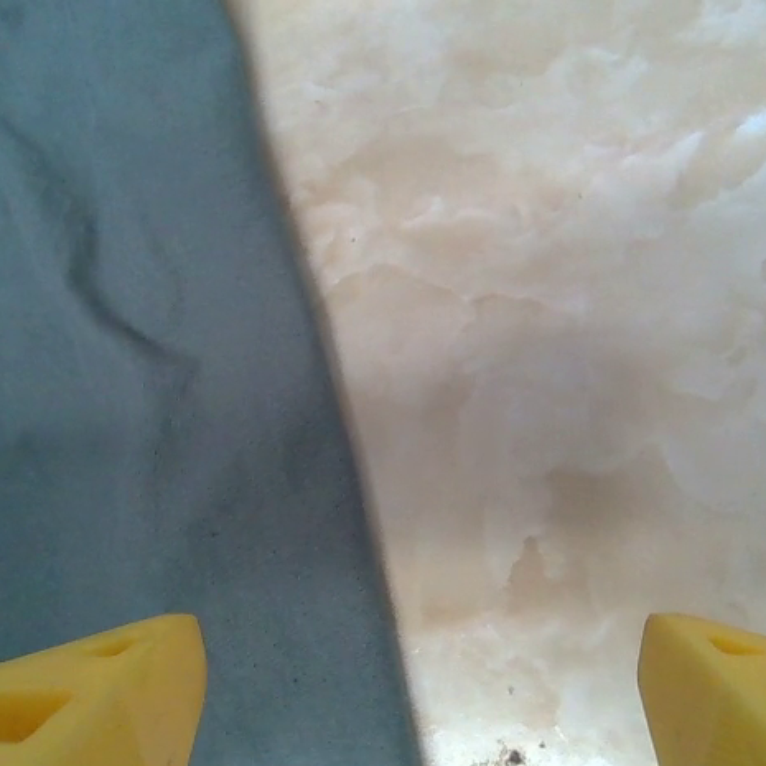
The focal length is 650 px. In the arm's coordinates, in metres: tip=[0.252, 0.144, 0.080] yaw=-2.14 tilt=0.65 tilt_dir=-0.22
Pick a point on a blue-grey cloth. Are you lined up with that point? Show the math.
Blue-grey cloth: at (119, 443)
Where the gripper would land if lowered straight down: (494, 586)
Offset right in the picture: about -0.109 m
Offset up in the picture: about 0.038 m
Picture right, in the arm's axes = (cos(yaw), sin(yaw)) = (cos(-2.14), sin(-2.14)) = (-0.539, -0.842)
Picture up, in the arm's axes = (-sin(yaw), cos(yaw)) = (0.842, -0.539)
Move = offset right * picture right + offset up * picture up = -0.109 * (-0.539, -0.842) + 0.038 * (0.842, -0.539) = (0.091, 0.071) m
New position = tip + move = (0.252, 0.144) + (0.091, 0.071) = (0.343, 0.215) m
Length of the move = sqrt(0.091^2 + 0.071^2) = 0.115 m
Lined up (within 0.02 m)? 0.115 >= 0.02, so no
